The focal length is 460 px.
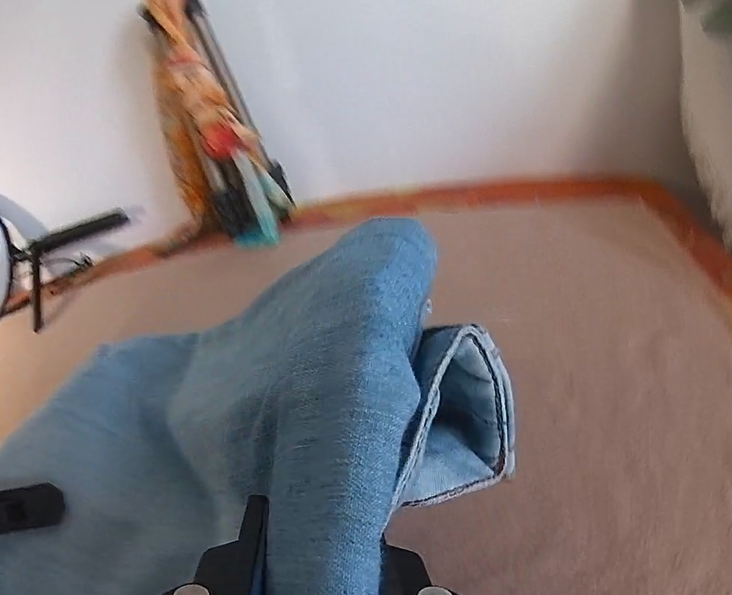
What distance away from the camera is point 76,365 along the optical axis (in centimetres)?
38.4

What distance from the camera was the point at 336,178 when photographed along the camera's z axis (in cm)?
54.7

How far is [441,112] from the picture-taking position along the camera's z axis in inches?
19.27

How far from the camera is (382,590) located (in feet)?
0.233

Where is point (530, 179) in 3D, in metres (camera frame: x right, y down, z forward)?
(0.193, -0.143, 0.511)

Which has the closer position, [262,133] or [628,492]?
[628,492]

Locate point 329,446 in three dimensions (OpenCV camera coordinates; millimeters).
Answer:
(-7, 29, 86)

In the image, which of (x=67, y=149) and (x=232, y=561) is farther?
(x=67, y=149)

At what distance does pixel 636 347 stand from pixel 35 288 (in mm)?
689

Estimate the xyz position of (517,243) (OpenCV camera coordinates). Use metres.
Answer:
(0.132, -0.050, 0.391)

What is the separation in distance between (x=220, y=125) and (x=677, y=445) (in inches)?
17.52

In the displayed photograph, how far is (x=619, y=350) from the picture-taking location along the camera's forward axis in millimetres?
267

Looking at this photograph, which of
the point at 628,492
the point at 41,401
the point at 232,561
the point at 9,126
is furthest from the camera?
the point at 9,126

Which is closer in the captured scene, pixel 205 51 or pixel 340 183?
pixel 205 51

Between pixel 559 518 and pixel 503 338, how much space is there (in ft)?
0.432

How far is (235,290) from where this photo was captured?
0.418 metres

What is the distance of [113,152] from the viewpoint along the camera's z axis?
533 mm

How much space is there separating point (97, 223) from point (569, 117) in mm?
624

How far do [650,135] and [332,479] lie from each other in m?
0.569

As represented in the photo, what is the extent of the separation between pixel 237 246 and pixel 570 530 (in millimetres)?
425

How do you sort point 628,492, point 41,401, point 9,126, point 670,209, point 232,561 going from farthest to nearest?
point 9,126 > point 670,209 > point 41,401 > point 628,492 > point 232,561

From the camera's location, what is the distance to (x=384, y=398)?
93 mm

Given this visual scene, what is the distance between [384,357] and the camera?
0.100 metres
